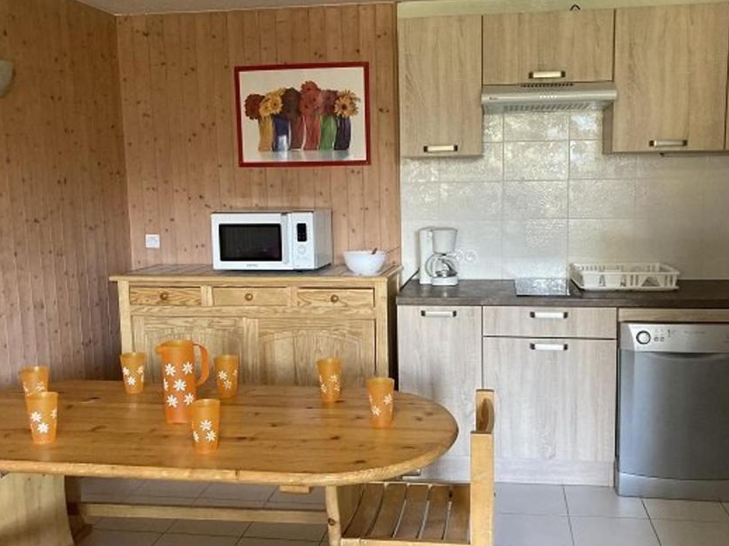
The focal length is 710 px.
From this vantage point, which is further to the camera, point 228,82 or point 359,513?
point 228,82

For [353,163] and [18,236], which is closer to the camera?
[18,236]

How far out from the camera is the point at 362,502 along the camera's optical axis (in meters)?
2.10

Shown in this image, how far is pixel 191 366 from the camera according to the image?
6.22 ft

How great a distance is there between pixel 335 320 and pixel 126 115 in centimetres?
171

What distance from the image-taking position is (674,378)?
2913 mm

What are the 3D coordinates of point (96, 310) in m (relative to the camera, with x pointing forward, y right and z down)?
(3.70, -1.38, 0.19)

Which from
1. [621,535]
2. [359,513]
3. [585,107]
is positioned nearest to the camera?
[359,513]

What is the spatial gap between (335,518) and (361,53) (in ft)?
8.22

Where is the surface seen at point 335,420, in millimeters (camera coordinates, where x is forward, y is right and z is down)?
(1885, -77, 391)

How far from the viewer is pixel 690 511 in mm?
2908

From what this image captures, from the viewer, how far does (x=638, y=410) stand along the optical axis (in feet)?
9.73

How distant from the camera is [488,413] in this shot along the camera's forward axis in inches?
71.0

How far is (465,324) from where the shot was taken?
3136 millimetres

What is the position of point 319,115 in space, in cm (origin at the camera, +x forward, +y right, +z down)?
(370, -23, -82)

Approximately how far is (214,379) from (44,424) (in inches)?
27.4

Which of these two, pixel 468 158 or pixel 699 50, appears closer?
pixel 699 50

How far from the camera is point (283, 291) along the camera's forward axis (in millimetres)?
3358

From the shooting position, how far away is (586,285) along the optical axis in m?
3.16

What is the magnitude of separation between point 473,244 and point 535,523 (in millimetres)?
1407

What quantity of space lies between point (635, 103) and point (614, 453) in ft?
5.10

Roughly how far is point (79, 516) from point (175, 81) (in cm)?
226

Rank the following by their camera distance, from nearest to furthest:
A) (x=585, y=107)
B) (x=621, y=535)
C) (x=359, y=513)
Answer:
1. (x=359, y=513)
2. (x=621, y=535)
3. (x=585, y=107)
